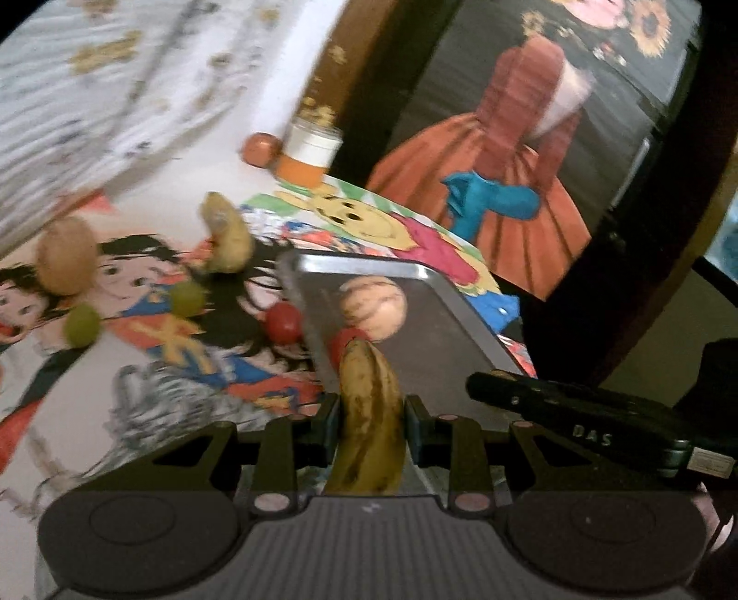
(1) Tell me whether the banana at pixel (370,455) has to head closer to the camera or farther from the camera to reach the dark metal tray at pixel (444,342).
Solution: farther
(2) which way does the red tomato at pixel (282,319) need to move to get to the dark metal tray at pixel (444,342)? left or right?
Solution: right
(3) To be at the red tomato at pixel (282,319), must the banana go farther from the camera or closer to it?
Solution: farther
